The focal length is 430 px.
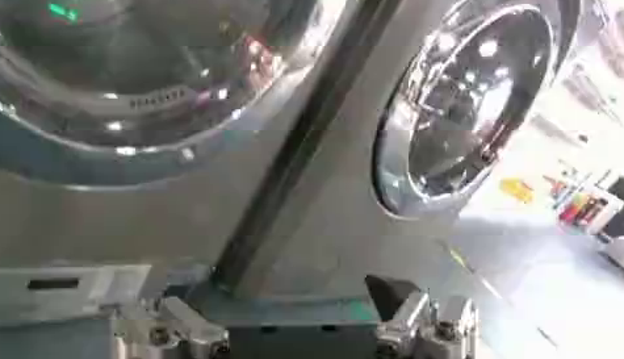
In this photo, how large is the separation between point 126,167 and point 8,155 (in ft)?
0.43

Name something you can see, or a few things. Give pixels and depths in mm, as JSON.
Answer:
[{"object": "door", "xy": [114, 47], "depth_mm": 502}]

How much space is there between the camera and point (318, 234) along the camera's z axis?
0.95 meters

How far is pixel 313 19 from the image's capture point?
23.12 inches

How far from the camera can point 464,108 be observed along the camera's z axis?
1032 mm

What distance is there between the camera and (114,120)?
1.714 feet

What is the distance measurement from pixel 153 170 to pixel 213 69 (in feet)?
0.53

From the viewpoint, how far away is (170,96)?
56.3 centimetres

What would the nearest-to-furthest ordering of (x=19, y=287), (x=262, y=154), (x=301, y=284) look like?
1. (x=19, y=287)
2. (x=262, y=154)
3. (x=301, y=284)

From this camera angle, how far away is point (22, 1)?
41.2 cm

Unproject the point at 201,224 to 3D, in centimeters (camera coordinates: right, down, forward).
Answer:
(-20.0, 8.0, 76.5)

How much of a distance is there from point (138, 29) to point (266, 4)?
17.2cm

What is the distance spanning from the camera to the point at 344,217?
3.133 feet

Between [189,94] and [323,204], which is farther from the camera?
[323,204]

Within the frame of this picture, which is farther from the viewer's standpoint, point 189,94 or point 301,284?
point 301,284

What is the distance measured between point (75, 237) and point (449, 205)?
894 millimetres

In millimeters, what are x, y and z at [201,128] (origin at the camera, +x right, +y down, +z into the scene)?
(-150, -69, 577)

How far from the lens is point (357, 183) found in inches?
35.47
